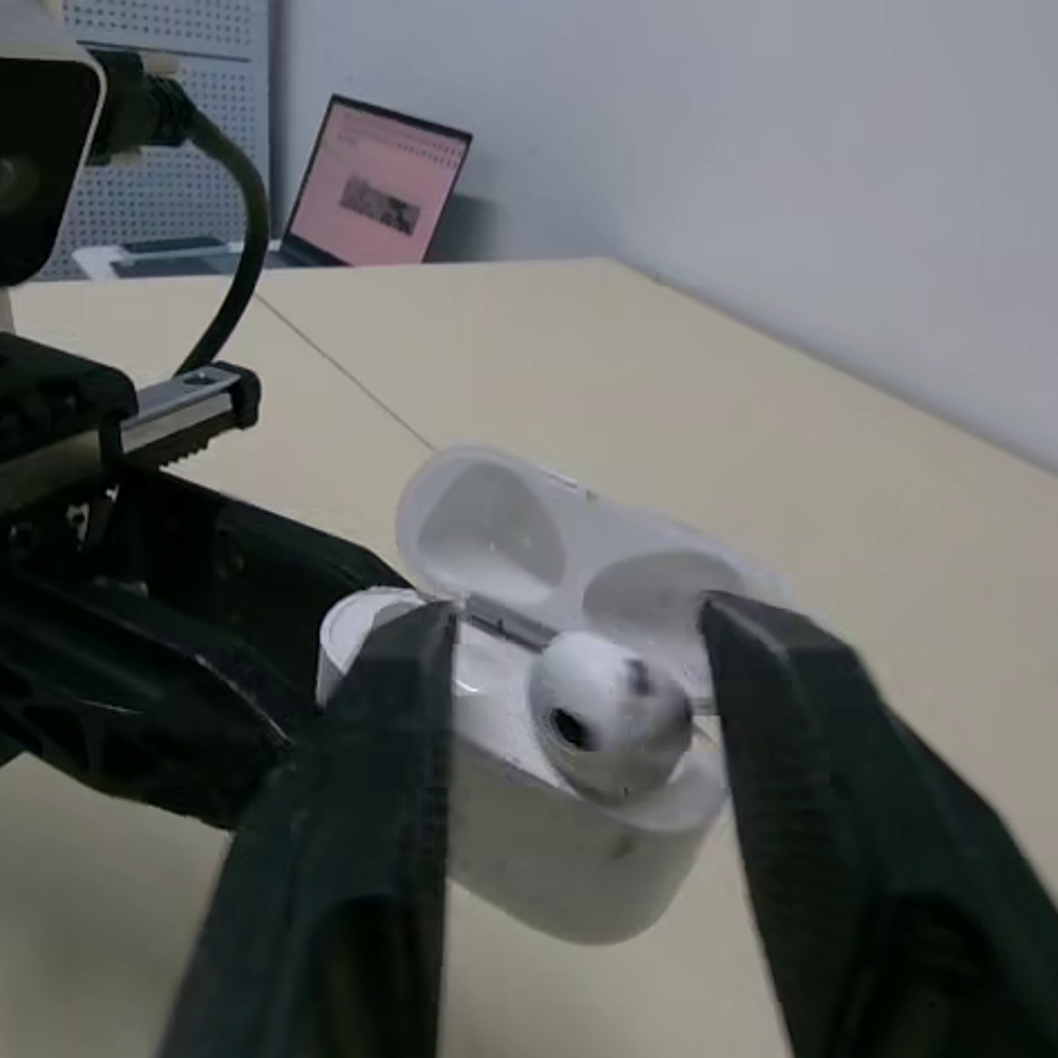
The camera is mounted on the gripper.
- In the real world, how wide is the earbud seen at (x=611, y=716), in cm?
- 1.8 cm
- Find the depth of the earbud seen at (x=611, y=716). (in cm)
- 8.6 cm
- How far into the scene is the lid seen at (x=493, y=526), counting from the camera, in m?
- 0.128 m
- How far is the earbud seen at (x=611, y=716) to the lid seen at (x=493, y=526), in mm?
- 48 mm
